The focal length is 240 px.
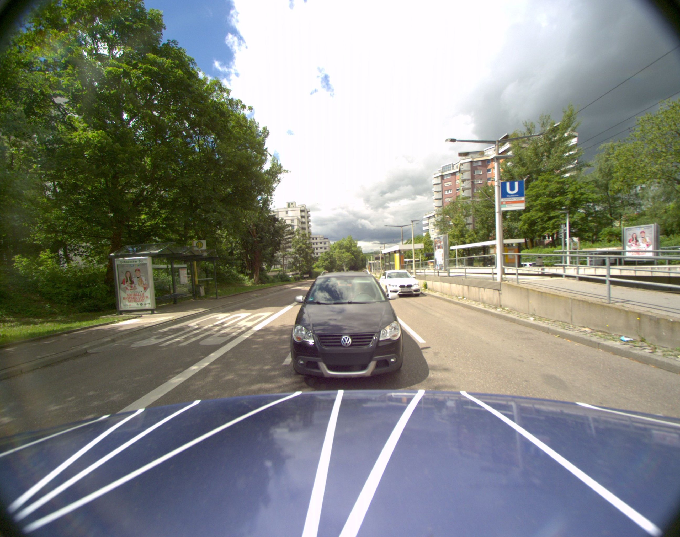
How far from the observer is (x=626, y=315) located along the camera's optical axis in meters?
4.30

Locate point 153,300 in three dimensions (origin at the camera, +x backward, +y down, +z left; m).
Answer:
(-9.19, 1.12, 7.24)

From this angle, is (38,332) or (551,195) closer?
(38,332)

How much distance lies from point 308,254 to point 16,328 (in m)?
37.5

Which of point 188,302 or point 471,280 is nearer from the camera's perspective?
point 471,280

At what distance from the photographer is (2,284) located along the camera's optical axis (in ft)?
33.9

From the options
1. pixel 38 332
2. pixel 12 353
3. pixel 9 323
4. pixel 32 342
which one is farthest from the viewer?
pixel 9 323

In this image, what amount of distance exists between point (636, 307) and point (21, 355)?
12.7 meters

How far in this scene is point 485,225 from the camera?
1922 inches

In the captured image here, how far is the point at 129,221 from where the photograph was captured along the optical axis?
42.0 feet

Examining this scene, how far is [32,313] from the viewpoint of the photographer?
9.46 metres

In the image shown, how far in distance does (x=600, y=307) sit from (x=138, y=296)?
13.6 m

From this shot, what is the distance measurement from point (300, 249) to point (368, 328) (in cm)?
4183

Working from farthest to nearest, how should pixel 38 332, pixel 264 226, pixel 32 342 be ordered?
pixel 264 226 > pixel 38 332 > pixel 32 342

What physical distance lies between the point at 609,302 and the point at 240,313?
444 inches

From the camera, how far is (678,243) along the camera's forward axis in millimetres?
18534

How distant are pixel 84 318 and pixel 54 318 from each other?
3.06ft

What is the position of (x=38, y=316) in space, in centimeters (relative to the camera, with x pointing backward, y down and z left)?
(-935, 179, 1183)

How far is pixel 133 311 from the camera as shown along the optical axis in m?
9.07

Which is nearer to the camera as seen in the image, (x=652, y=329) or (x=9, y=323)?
(x=652, y=329)

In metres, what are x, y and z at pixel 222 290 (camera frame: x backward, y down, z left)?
(-21.22, 1.68, 10.55)

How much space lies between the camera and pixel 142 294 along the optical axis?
902 centimetres

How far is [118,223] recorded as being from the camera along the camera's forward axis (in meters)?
13.0
